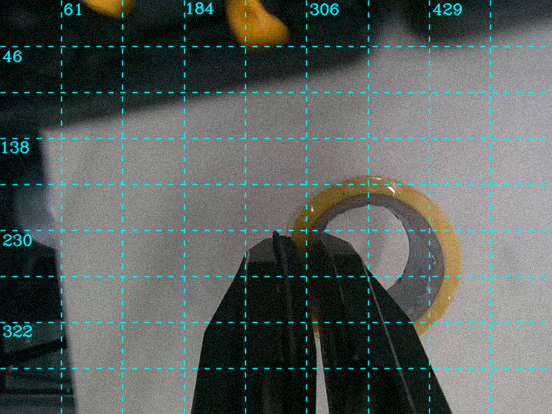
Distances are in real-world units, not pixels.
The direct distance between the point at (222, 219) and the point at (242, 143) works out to 35mm.
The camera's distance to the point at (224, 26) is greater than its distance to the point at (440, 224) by 44mm.
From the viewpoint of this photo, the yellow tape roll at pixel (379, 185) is 93mm away.
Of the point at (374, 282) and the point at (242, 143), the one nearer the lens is the point at (374, 282).
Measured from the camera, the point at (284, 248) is 81mm away.
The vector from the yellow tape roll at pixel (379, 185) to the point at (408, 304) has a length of 35mm.
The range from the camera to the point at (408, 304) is 95mm.
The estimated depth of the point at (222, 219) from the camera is 150mm.
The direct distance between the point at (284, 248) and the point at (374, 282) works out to 22mm.
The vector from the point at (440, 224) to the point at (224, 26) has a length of 115mm.
